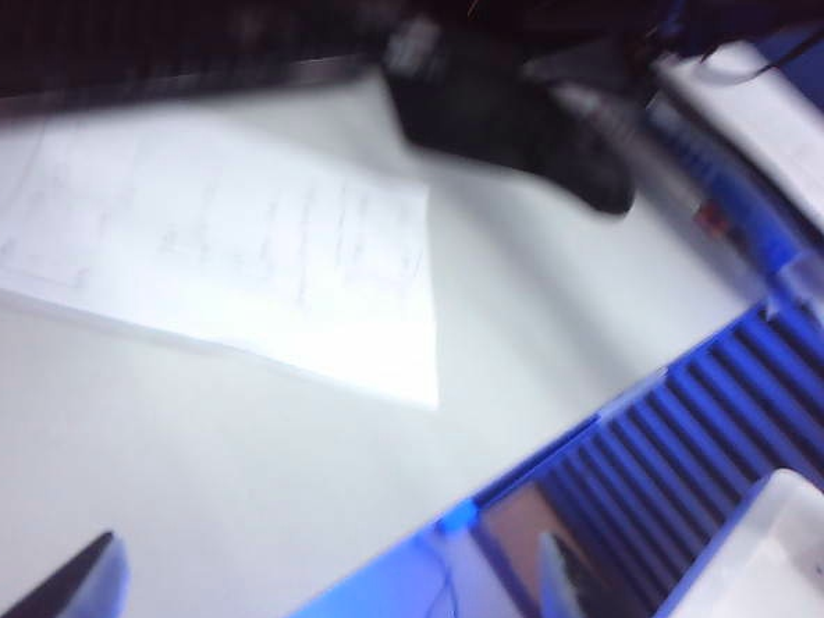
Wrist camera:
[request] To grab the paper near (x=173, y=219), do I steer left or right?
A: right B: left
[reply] B: left
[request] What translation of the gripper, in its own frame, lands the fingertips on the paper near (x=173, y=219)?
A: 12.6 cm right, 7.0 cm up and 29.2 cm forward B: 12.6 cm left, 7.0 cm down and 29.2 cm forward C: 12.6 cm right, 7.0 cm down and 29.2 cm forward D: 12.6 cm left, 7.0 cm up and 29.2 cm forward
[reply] B: 12.6 cm left, 7.0 cm down and 29.2 cm forward
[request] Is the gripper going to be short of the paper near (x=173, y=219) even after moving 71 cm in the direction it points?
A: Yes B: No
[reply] B: No
